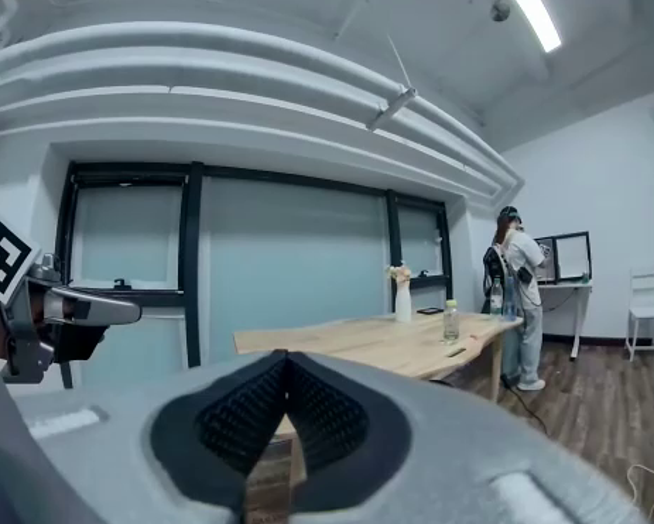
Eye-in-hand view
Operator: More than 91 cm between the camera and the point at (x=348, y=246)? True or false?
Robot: True
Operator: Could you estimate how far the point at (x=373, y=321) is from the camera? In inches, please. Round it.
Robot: Depth: 52 in.
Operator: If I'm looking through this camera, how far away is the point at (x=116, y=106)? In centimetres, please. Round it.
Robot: That's 67 cm.
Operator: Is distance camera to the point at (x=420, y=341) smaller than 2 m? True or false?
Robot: True
